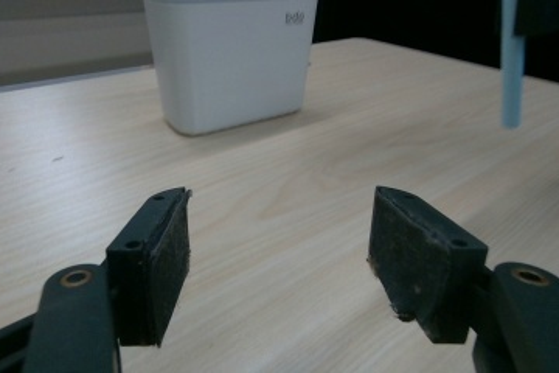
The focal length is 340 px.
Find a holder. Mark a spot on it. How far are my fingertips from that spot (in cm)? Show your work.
Where the fingertips would meet: pixel (283, 209), depth: about 11.4 cm
Holder: pixel (232, 59), depth: about 28.3 cm
Ahead = object depth - fingertip depth = 28.3 - 11.4 = 16.9 cm
Right of the fingertips: about -2.9 cm
Down from the fingertips: about -11.4 cm
Distance = sqrt(ahead^2 + right^2 + down^2) = sqrt(16.9^2 + (-2.9)^2 + (-11.4)^2) = 20.6 cm
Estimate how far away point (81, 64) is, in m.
1.396
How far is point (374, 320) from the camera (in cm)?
16.1
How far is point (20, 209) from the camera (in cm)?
21.8
